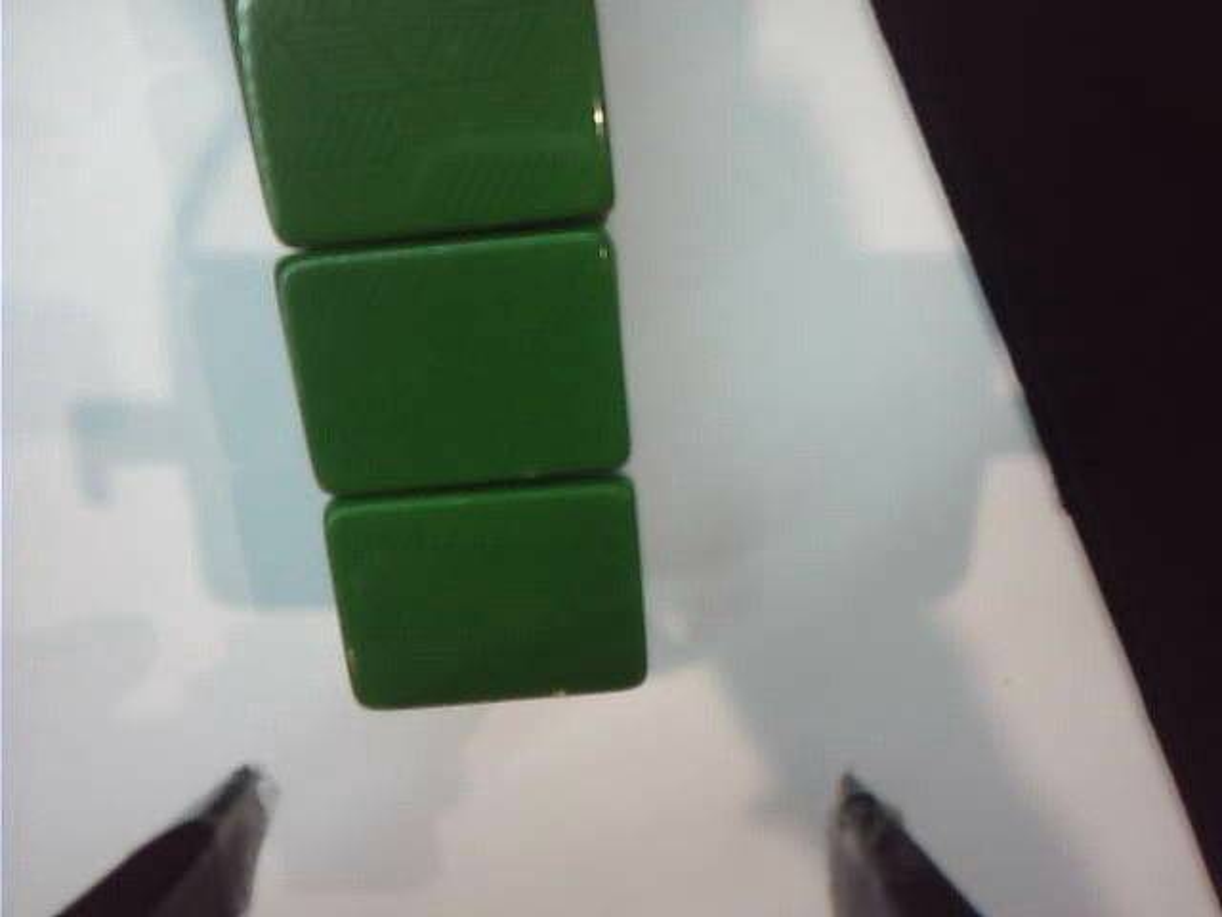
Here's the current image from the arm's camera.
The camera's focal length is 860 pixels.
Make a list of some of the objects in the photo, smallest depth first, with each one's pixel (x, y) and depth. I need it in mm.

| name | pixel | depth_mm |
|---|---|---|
| green rectangular tile | [369, 119] | 105 |
| green rectangular tile | [499, 358] | 114 |
| green rectangular tile | [487, 595] | 123 |

